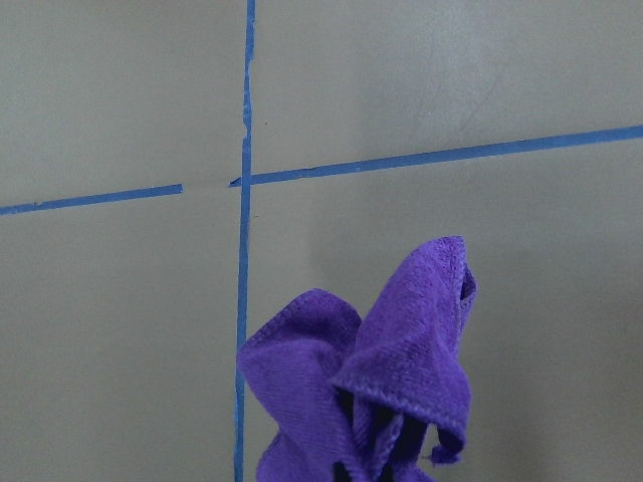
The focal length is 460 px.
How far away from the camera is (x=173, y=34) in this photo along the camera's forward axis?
1.726 ft

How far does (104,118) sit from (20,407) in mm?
327

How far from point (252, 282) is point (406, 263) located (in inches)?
9.85

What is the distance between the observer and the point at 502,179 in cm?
39.1

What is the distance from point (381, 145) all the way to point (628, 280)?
0.744ft

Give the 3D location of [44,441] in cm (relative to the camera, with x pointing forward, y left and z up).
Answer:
(47.4, 28.5, -20.7)

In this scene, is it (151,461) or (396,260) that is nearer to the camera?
(396,260)

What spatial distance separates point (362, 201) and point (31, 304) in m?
0.384

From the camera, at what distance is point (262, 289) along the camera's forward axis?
1.428 ft

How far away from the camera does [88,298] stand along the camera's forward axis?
49.1 cm

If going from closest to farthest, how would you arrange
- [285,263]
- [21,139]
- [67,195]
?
[285,263]
[67,195]
[21,139]

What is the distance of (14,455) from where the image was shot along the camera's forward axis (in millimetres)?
482

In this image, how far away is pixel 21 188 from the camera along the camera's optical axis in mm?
550

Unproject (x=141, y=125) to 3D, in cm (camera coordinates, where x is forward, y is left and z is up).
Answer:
(51.5, 20.1, 12.7)

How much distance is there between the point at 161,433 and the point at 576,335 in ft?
1.219

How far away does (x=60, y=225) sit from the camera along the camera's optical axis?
52.2 centimetres

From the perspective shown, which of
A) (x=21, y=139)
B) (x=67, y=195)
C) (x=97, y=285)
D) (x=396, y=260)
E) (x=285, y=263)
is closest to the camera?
(x=396, y=260)

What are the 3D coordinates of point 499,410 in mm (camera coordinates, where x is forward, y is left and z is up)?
(358, -137, -132)

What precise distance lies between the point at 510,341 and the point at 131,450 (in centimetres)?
36.1

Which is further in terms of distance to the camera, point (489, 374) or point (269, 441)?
point (269, 441)

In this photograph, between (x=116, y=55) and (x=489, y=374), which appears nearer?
(x=489, y=374)

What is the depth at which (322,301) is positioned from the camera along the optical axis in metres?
0.221

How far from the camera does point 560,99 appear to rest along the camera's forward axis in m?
0.389
